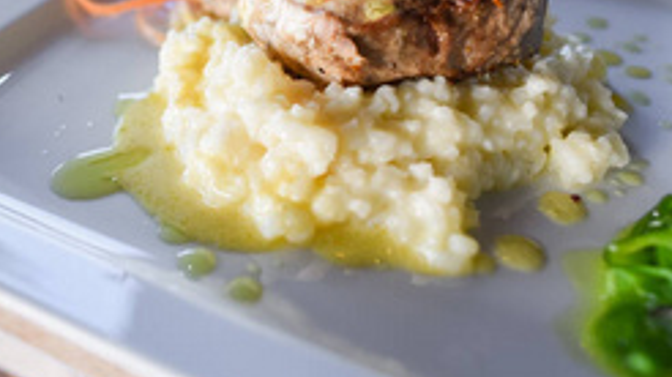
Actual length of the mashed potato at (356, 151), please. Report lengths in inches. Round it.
5 inches.

